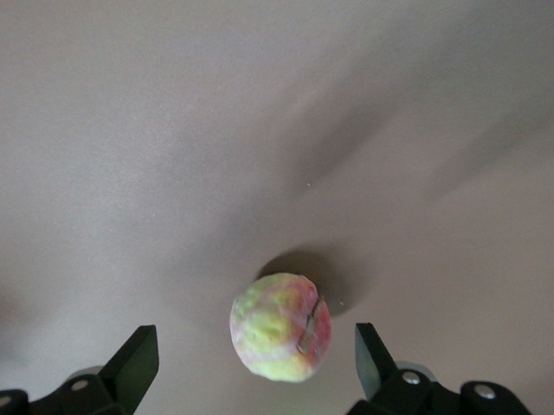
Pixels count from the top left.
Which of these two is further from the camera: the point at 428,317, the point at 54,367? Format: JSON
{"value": "point at 54,367"}
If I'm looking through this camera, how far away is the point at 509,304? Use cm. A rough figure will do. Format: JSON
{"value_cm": 26}
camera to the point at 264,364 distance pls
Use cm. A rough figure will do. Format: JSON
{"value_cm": 22}
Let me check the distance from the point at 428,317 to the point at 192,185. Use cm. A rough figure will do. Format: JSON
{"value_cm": 22}
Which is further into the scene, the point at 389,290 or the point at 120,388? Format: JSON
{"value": "point at 389,290"}
